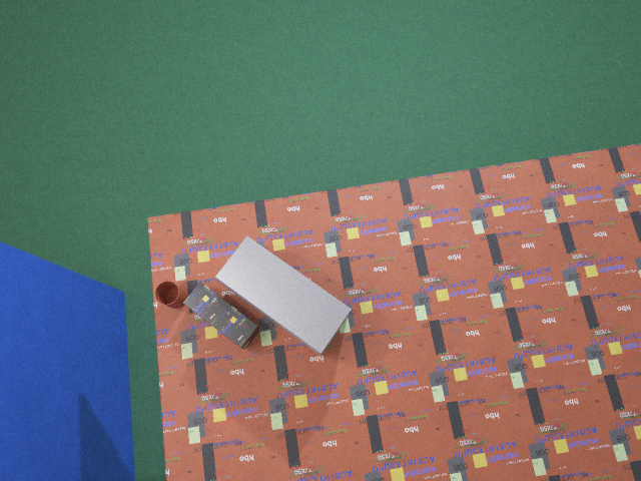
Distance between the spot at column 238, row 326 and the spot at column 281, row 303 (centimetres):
12.6 cm
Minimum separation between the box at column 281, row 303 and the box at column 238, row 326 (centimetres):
2.4 cm
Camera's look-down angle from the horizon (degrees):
75 degrees
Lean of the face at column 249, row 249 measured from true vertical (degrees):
90 degrees
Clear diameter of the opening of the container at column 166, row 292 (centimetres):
4.8 cm
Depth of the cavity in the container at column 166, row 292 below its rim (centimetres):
6.7 cm
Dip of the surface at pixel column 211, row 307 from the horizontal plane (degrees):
0 degrees
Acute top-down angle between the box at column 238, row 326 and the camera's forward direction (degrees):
54 degrees
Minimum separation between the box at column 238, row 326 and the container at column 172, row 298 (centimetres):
1.2 cm
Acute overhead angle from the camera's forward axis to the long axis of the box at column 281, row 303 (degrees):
55 degrees
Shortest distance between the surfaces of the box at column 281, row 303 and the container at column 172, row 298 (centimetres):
8.8 cm
